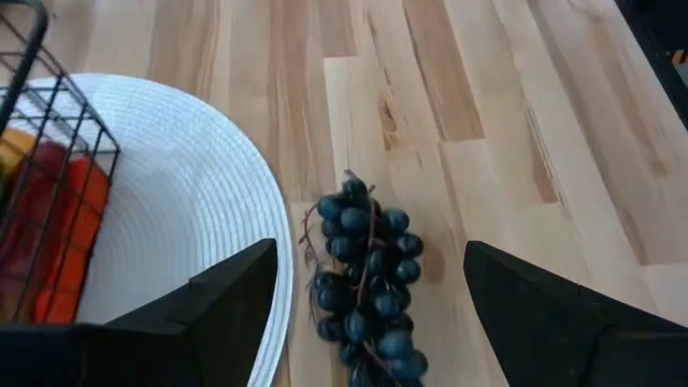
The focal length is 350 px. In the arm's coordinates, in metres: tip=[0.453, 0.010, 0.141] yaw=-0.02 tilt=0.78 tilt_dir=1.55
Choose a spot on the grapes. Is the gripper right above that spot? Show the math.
Grapes: at (366, 285)
Going straight down, the gripper lands at: (363, 305)
Error right in the picture ≈ 0.002 m
Error up in the picture ≈ 0.012 m
Picture right, in the arm's axes = (cos(yaw), sin(yaw)) = (cos(-0.02), sin(-0.02)) = (1.000, -0.020)
Picture up, in the arm's axes = (-sin(yaw), cos(yaw)) = (0.020, 1.000)
Move = error right × picture right + error up × picture up = 0.002 × (1.000, -0.020) + 0.012 × (0.020, 1.000) = (0.002, 0.012) m
New position = tip + move = (0.453, 0.010) + (0.002, 0.012) = (0.455, 0.022) m
Length of the move = √(0.002² + 0.012²) = 0.012 m
Lined up (within 0.02 m)? 0.012 < 0.02, so yes
